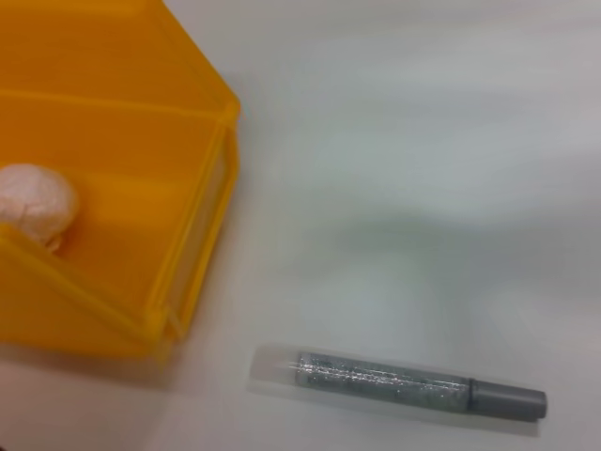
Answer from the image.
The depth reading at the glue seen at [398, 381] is 27.4 cm.
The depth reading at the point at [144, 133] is 31.9 cm.
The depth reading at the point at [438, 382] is 26.9 cm.
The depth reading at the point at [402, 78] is 40.8 cm.
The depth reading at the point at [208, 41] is 44.1 cm.
